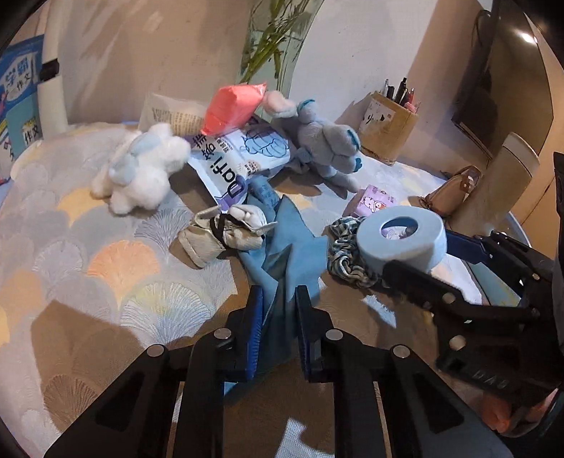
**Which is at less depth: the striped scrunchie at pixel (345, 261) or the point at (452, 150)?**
the striped scrunchie at pixel (345, 261)

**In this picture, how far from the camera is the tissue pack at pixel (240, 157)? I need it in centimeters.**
around 16.1 centimeters

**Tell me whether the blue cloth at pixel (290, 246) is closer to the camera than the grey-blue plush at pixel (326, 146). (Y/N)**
Y

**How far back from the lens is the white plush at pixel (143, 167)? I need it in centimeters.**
around 13.1 centimeters

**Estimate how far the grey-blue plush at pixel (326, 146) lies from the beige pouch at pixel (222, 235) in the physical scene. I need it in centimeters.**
around 11.7 centimeters

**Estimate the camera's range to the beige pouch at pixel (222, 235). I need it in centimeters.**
around 13.1 centimeters

